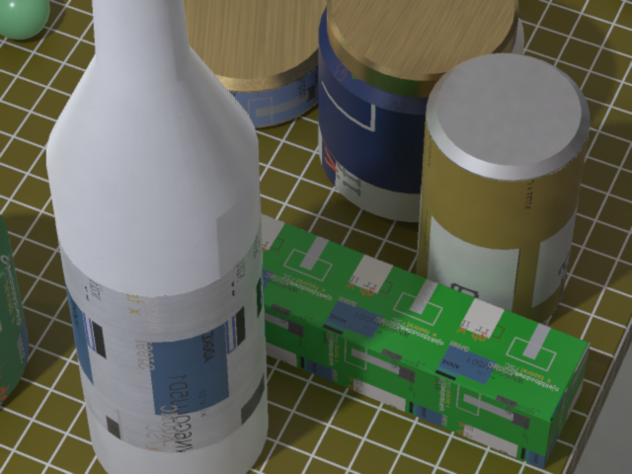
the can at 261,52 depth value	1008 millimeters
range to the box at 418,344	908 millimeters
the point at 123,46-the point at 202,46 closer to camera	The point at 123,46
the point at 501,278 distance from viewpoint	913 millimeters
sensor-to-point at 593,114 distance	1031 millimeters
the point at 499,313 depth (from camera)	917 millimeters
